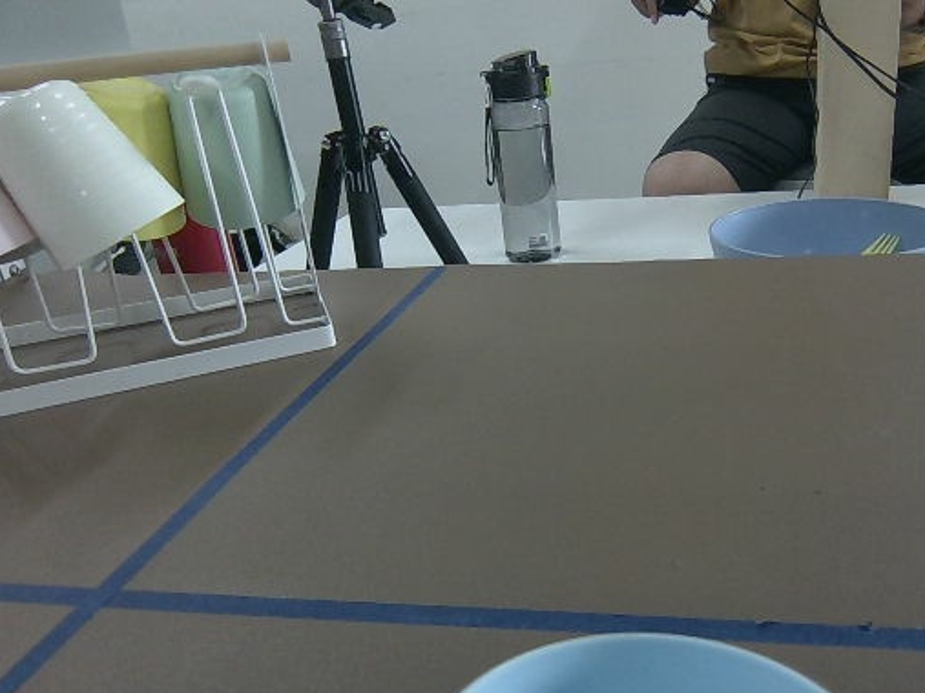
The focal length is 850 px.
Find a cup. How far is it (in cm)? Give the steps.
Location: (83, 186)
Edge pixels: (26, 92), (123, 238)
Size in the image = √((123 - 26)² + (238 - 92)²) = 175 px
True size ≈ 8.6 cm
Distance from the camera = focal length × true size / size in the image = 850 × 8.6 / 175 = 41.8 cm
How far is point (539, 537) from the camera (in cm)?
32.3
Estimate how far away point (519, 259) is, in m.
1.023
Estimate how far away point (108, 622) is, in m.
0.296
